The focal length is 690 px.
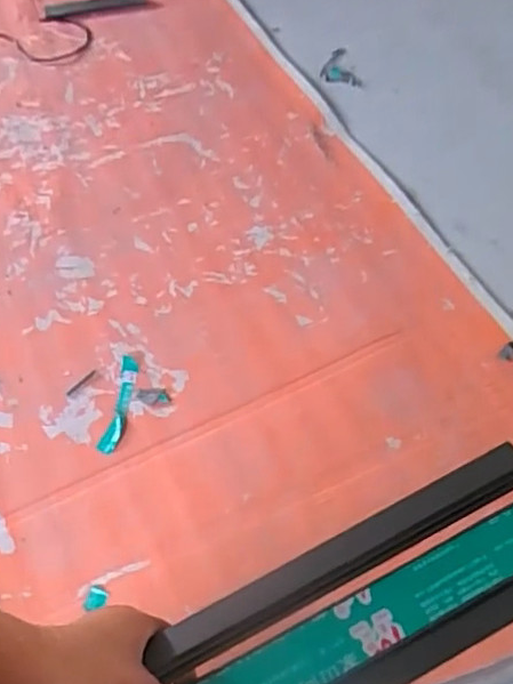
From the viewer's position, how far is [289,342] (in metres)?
1.70

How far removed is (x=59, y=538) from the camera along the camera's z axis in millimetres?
1366

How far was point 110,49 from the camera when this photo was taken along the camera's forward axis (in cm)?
256.2

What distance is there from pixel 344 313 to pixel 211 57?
1.13 metres

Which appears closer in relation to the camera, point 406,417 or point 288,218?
point 406,417

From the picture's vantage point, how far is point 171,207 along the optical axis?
200.1 cm

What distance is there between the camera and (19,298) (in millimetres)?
1782

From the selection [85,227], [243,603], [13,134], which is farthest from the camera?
[13,134]

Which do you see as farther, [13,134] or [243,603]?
[13,134]

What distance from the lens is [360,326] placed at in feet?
5.66

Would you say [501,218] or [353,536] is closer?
[353,536]

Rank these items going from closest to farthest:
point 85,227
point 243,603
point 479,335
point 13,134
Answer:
point 243,603
point 479,335
point 85,227
point 13,134

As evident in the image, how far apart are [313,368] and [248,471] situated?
30.5 cm

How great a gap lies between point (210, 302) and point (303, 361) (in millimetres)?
303

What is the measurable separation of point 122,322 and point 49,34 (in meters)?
1.37

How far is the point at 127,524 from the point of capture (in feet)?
4.55

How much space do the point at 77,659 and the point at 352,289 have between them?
1.50 m

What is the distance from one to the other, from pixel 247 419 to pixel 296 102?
1.14 metres

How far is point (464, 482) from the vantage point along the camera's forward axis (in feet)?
1.50

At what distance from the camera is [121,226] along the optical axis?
6.402 feet

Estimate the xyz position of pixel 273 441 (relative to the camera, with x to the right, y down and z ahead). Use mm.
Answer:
(36, 224, 1520)

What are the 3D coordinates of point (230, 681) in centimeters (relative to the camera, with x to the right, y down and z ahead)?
(-1.7, 22.9, 43.6)

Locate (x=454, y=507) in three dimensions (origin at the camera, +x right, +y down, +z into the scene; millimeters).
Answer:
(129, 110, 452)
